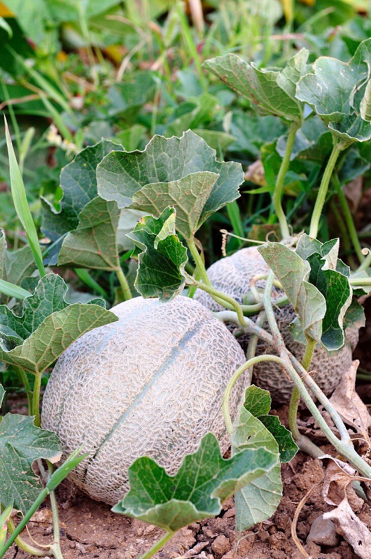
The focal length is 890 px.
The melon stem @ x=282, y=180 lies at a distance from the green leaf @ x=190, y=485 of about 333 mm.
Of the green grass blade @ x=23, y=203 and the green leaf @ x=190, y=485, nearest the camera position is the green leaf.
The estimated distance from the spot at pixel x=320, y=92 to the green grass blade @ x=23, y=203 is 261 mm.
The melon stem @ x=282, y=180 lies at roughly 814 mm from the camera.
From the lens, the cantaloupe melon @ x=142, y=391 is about 674 mm away.
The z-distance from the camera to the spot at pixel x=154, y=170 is 730 mm.
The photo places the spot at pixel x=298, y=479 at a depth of 711 mm.
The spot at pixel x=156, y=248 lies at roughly 643 mm from the camera.
